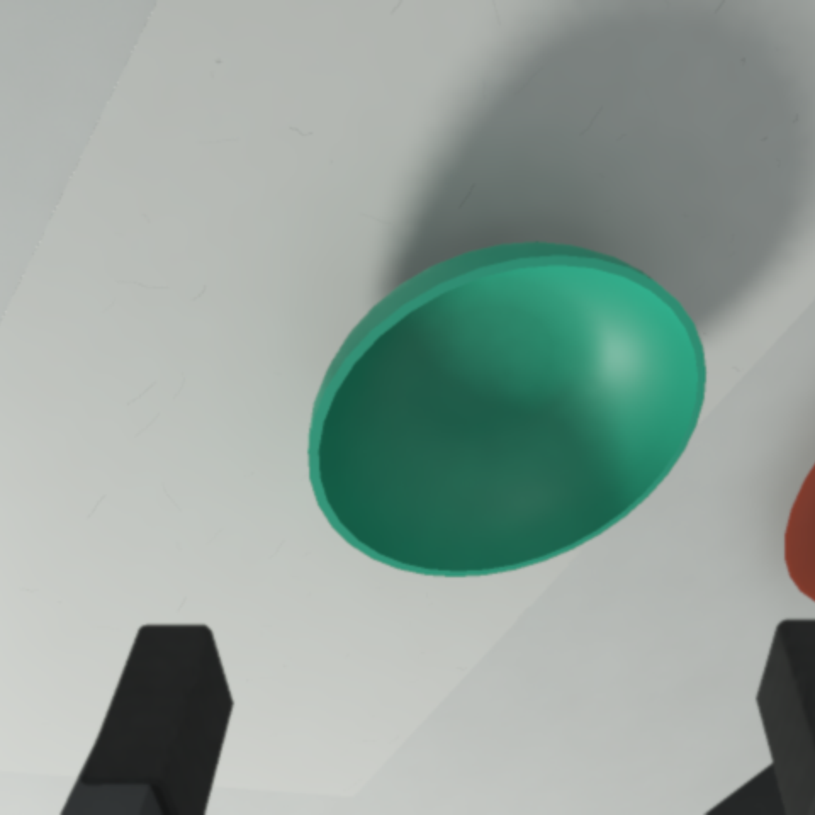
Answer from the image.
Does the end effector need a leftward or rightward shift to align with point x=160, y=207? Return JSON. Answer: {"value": "left"}
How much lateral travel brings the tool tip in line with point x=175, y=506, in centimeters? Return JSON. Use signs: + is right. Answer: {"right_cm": -10.7}
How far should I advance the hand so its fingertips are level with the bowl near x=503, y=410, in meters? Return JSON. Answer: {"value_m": 0.172}
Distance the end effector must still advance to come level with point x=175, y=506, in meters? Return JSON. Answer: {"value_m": 0.145}
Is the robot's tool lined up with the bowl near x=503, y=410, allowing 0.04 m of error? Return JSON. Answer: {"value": false}
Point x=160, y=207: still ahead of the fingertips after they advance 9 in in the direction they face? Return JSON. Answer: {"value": false}
